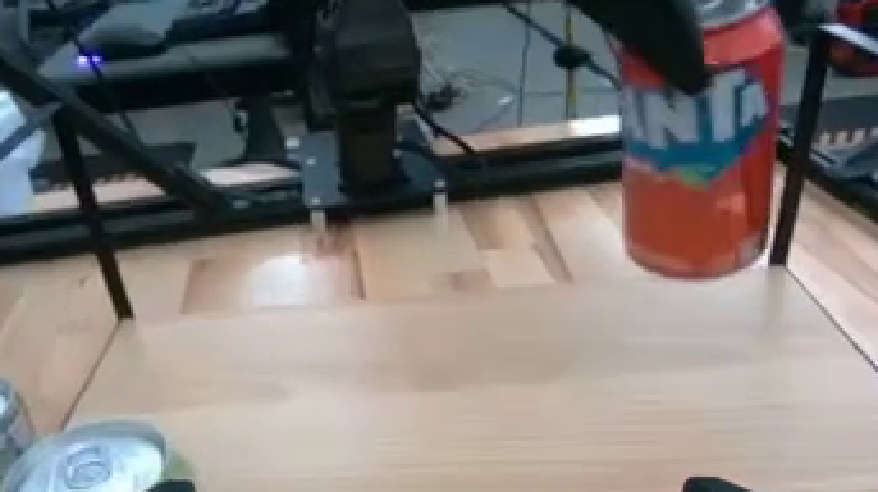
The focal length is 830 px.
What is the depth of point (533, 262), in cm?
62.0
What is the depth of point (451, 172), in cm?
73.5
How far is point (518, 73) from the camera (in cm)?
345.6
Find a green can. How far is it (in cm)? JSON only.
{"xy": [88, 467], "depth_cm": 27.1}
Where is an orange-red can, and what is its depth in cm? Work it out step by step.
Pixel: (697, 139)
Opposite edges: (623, 126), (776, 126)
Size in pixels = 776 - 623 = 153 px
True size ~ 6.2 cm
Depth = focal length * true size / size in pixels = 830 * 6.2 / 153 = 33.6 cm
